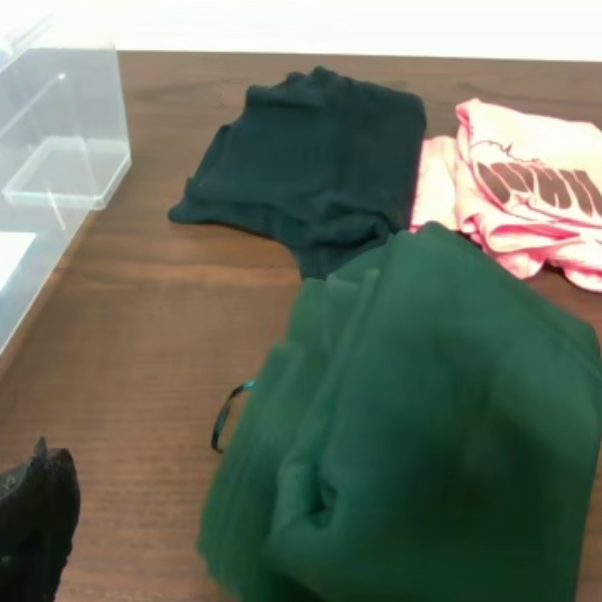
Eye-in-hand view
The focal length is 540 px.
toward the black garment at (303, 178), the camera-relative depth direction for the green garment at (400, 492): farther
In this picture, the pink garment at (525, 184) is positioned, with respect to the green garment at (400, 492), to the right.
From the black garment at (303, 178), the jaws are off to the right as seen in the photo.
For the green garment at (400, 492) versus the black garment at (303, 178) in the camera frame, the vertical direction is down.
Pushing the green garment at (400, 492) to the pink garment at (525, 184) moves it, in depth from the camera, farther
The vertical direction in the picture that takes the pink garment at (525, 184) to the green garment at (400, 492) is down.
